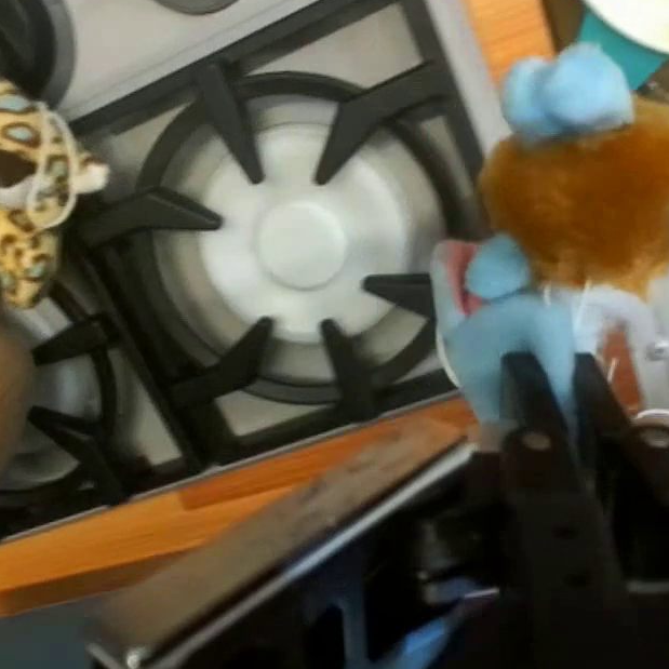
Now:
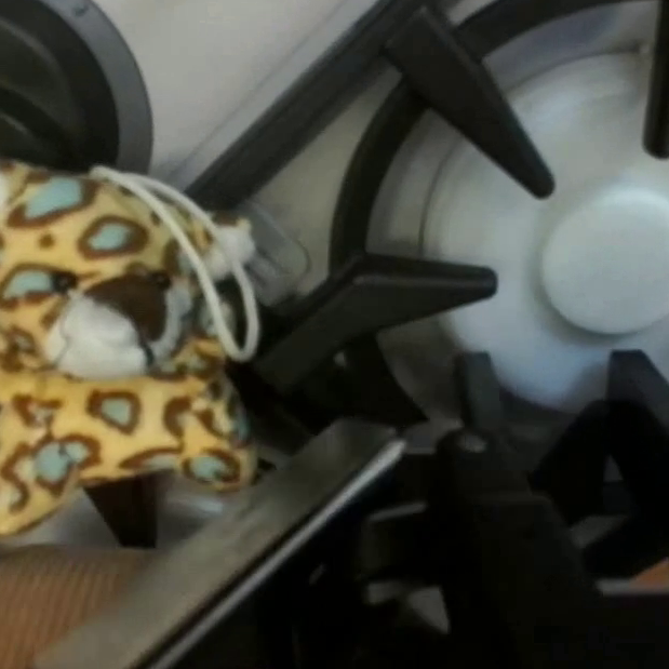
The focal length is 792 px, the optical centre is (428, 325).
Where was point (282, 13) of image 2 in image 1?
[160, 42]
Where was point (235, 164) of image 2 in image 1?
[109, 112]
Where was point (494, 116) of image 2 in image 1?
[237, 131]
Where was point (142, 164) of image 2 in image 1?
[59, 94]
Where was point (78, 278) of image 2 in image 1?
out of view
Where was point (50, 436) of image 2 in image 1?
out of view
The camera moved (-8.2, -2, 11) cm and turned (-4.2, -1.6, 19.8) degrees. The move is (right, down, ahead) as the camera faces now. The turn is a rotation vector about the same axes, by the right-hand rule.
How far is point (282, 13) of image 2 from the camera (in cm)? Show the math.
Match in image 1: (160, 42)
Lens distortion: small
Corrected for the turn = (160, 42) rotated by (4.2, 1.6, -19.8) degrees = (87, 86)
Disparity in x = 87 − 282 = -195 px
Pixels from centre = 87 − 428 = -341 px
Depth = (focal length × move right − pixels from centre × move ahead) / disparity = (792 × (-8.2) − (-341) × 11) / (-195) = (-6494.4 − (-3751)) / (-195) = -2743.4 / (-195) = 14.1 cm
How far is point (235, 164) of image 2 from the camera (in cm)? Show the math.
Match in image 1: (109, 112)
Lens distortion: small
Corrected for the turn = (109, 112) rotated by (4.2, 1.6, -19.8) degrees = (66, 171)
Disparity in x = 66 − 235 = -169 px
Pixels from centre = 66 − 428 = -362 px
Depth = (focal length × move right − pixels from centre × move ahead) / disparity = (792 × (-8.2) − (-362) × 11) / (-169) = (-6494.4 − (-3982)) / (-169) = -2512.4 / (-169) = 14.9 cm
